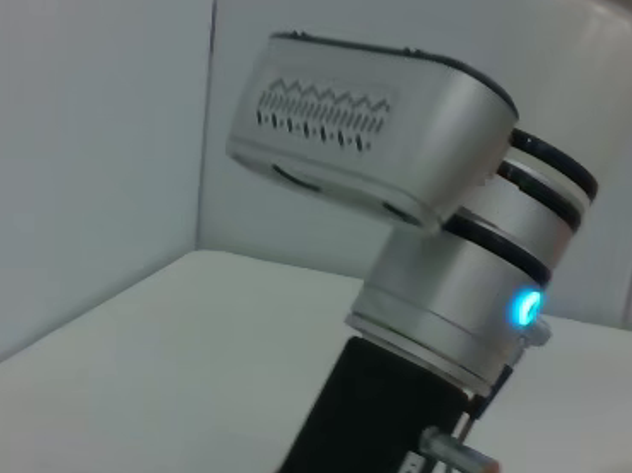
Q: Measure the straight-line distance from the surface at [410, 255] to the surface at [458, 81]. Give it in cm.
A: Roughly 7.4 centimetres
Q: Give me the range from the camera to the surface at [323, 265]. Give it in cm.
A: Roughly 97.5 centimetres
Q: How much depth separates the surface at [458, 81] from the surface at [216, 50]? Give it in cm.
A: Roughly 64.1 centimetres
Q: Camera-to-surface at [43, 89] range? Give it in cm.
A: Roughly 69.0 centimetres
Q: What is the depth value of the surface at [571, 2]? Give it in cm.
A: Roughly 37.6 centimetres
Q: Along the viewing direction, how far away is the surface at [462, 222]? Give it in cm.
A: Roughly 36.0 centimetres
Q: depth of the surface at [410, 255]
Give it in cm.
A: Roughly 36.5 centimetres
